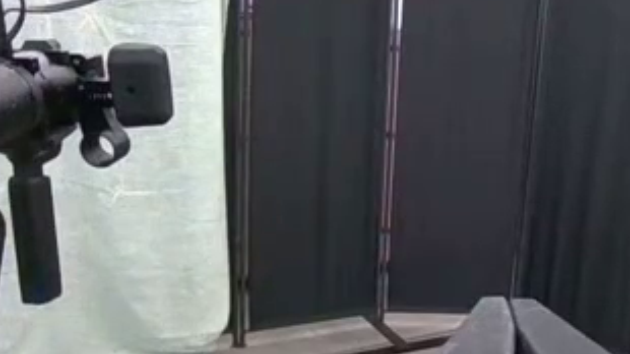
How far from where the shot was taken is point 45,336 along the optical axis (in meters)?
2.094

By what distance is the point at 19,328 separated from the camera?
2.062 metres

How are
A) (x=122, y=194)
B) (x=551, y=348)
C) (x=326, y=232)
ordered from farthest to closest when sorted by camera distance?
(x=326, y=232), (x=122, y=194), (x=551, y=348)

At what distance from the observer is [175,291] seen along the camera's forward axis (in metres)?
2.225

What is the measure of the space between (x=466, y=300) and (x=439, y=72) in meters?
0.920

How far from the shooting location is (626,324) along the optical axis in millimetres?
2186

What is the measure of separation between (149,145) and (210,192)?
0.800ft

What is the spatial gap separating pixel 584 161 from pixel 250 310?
52.19 inches

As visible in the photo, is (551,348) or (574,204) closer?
(551,348)

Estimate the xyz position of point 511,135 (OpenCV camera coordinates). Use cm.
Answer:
(77.2, -16.6, 252.2)

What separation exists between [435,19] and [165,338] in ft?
4.700

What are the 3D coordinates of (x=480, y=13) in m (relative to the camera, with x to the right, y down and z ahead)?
(0.614, -0.607, 2.405)

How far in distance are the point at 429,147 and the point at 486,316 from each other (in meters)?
2.422

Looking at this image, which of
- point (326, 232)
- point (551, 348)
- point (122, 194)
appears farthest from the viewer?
point (326, 232)

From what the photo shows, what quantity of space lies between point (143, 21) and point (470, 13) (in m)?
1.119

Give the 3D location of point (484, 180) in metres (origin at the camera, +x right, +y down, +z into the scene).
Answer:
(0.670, 0.010, 2.540)

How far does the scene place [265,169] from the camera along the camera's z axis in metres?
2.347

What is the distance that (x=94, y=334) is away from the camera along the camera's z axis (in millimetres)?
2145

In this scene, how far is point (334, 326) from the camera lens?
2.565m

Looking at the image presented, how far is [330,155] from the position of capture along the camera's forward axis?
94.42 inches

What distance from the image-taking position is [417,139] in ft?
8.062

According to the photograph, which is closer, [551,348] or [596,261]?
[551,348]
